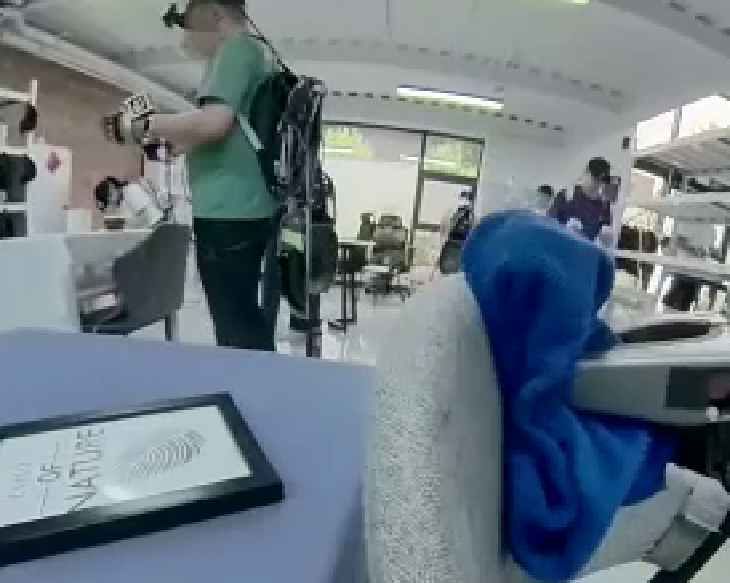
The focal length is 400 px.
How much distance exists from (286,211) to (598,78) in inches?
165.43

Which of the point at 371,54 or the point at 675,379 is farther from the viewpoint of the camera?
the point at 371,54

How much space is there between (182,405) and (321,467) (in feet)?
0.42

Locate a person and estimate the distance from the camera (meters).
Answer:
(227, 169), 1.307 meters

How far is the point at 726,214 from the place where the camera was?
6.934ft

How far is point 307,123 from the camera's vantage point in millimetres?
1326

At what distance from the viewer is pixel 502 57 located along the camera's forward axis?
4.08m

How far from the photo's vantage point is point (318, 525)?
0.623ft

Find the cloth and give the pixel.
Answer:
[534, 405]

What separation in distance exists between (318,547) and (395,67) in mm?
5027

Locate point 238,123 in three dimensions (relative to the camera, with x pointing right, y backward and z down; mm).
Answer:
(-387, -1264, -522)

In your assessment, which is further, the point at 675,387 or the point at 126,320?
the point at 126,320

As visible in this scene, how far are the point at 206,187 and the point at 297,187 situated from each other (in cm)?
29.2

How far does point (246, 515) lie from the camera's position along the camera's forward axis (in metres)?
0.20

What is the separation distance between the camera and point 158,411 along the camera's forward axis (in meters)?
0.29

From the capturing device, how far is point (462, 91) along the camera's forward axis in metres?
4.83

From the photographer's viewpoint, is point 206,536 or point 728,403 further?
point 206,536

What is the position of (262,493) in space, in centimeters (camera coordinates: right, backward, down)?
(-6.2, -20.6, 11.0)

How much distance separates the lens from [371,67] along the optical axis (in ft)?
14.96
